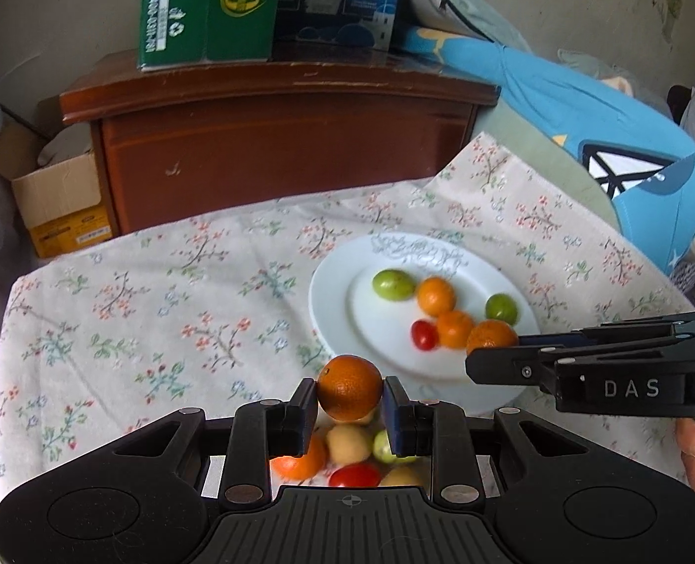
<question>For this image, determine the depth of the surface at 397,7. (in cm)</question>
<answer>45.9cm</answer>
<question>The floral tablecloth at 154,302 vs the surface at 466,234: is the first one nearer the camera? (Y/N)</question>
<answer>Y</answer>
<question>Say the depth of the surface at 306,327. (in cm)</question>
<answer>28.1cm</answer>
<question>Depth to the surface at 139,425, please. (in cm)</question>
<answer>19.8cm</answer>
